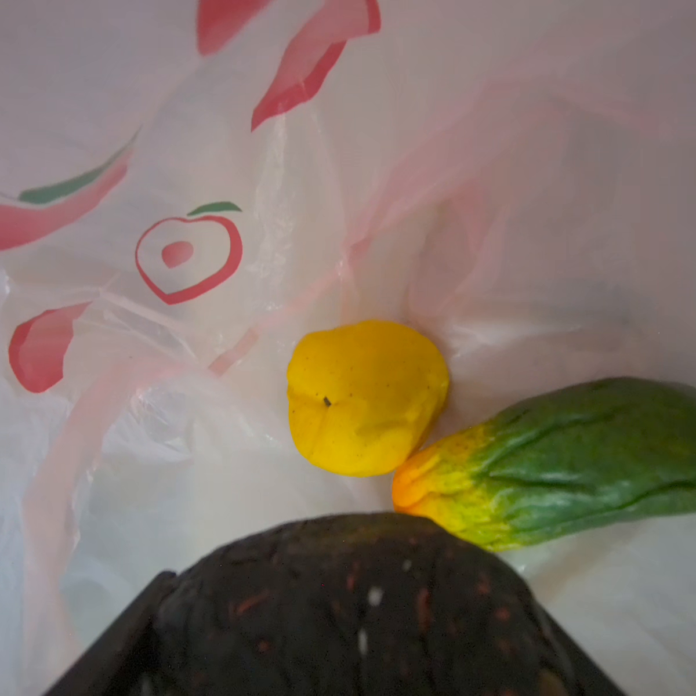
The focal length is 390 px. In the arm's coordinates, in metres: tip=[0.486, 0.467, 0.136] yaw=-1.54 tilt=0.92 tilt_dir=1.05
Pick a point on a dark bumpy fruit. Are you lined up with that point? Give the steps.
Dark bumpy fruit: pixel (346, 590)
Where the gripper would land if lowered straight down: (492, 502)
Gap right in the picture ≈ 0.020 m, after correcting for the viewing angle (in raw pixels, the point is left of the landing spot)
Gap up in the picture ≈ 0.014 m, after correcting for the viewing angle (in raw pixels, the point is below the landing spot)
Picture right, in the arm's axes = (cos(yaw), sin(yaw)) = (cos(-1.54), sin(-1.54)) = (0.031, -1.000)
Picture up, in the arm's axes = (-sin(yaw), cos(yaw)) = (1.000, 0.031)
Move = gap right · picture right + gap up · picture up = 0.020 · (0.031, -1.000) + 0.014 · (1.000, 0.031) = (0.015, -0.020) m
New position = tip + move = (0.486, 0.467) + (0.015, -0.020) = (0.501, 0.447) m
Length of the move = √(0.015² + (-0.020)²) = 0.025 m
Lined up (within 0.02 m)? 0.025 ≥ 0.02, so no
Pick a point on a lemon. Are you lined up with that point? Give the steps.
Lemon: pixel (365, 398)
Where the gripper would land if lowered straight down: (492, 502)
Gap right in the picture ≈ -0.051 m
Gap up in the picture ≈ 0.034 m
Picture right, in the arm's axes = (cos(yaw), sin(yaw)) = (cos(-1.54), sin(-1.54)) = (0.031, -1.000)
Picture up, in the arm's axes = (-sin(yaw), cos(yaw)) = (1.000, 0.031)
Move = gap right · picture right + gap up · picture up = -0.051 · (0.031, -1.000) + 0.034 · (1.000, 0.031) = (0.032, 0.052) m
New position = tip + move = (0.486, 0.467) + (0.032, 0.052) = (0.518, 0.519) m
Length of the move = √(0.032² + 0.052²) = 0.061 m
Lined up (within 0.02 m)? 0.061 ≥ 0.02, so no
